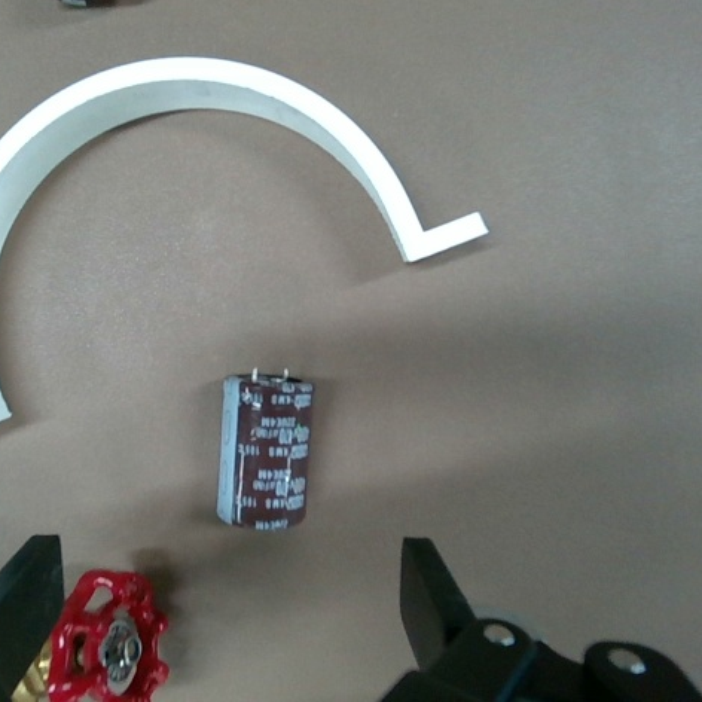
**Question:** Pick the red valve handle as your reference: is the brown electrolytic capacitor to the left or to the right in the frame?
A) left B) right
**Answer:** B) right

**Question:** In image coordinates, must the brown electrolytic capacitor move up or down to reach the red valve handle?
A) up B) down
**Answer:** B) down

